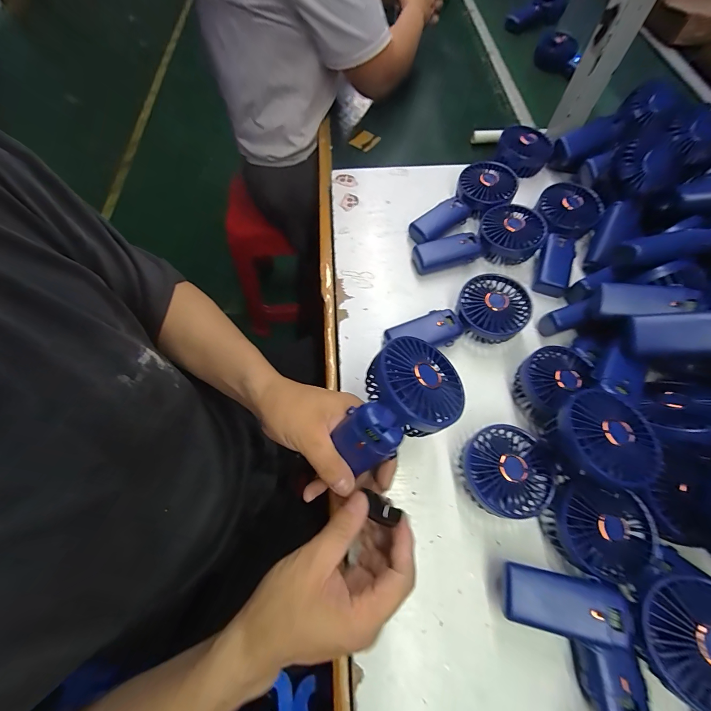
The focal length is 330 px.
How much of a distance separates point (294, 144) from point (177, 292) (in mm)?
483

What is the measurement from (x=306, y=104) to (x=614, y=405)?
2.381 ft

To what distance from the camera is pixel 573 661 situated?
0.285 meters

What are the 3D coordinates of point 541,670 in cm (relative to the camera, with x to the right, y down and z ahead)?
(16.3, 27.7, 28.7)

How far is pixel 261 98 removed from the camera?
622 mm

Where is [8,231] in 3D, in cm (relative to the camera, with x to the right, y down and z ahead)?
(-20.9, -7.5, 19.7)

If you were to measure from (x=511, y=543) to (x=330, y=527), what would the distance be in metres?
0.208

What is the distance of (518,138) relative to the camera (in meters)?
0.547

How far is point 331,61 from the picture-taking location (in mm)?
581

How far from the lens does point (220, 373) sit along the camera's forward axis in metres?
0.329

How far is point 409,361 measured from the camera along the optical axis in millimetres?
277

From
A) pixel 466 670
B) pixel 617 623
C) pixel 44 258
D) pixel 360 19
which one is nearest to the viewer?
pixel 44 258

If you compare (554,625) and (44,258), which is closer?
(44,258)

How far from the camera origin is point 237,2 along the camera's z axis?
1.711 ft

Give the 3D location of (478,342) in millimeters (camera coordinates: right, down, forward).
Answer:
(159, -17, 423)

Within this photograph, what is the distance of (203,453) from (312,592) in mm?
208

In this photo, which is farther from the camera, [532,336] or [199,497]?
[532,336]

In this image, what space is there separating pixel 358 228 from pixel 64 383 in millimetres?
417

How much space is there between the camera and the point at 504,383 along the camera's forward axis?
1.316 feet

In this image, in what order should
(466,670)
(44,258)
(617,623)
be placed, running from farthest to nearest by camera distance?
(466,670)
(617,623)
(44,258)

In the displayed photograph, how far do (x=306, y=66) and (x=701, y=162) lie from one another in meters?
0.649

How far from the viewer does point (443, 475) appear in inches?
13.98

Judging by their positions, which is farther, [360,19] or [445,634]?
[360,19]
